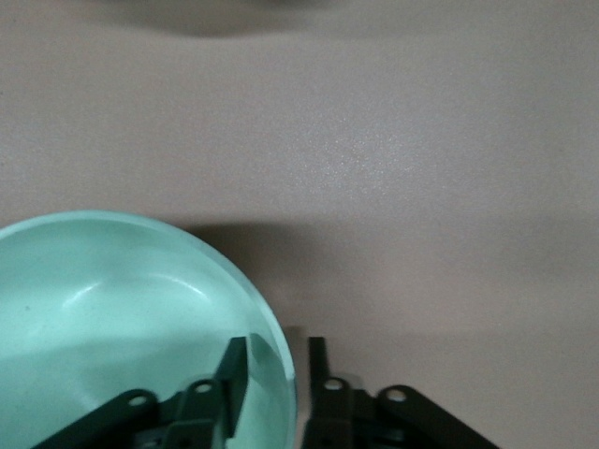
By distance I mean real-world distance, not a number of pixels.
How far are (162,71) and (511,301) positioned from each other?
0.652 ft

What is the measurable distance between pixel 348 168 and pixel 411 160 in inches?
1.19

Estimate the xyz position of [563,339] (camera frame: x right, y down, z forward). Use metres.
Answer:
(0.132, 0.057, 0.181)

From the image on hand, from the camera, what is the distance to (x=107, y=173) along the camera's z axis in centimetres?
16.3

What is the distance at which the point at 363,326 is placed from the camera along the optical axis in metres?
0.17

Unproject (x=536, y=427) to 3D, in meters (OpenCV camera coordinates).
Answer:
(0.120, 0.102, 0.183)

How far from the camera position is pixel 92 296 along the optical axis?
16.0cm

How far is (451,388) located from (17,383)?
0.20 meters

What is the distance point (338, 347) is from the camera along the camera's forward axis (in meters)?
0.17

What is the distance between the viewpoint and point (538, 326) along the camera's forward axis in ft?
0.59

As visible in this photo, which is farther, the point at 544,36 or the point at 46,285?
the point at 544,36

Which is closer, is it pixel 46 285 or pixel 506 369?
pixel 46 285

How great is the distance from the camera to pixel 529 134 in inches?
6.83

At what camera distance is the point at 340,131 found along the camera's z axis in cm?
16.8

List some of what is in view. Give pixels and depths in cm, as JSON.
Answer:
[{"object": "green bowl", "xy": [112, 309], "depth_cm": 16.3}]

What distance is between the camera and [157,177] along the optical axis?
16.5 centimetres

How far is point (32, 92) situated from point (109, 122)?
35 millimetres
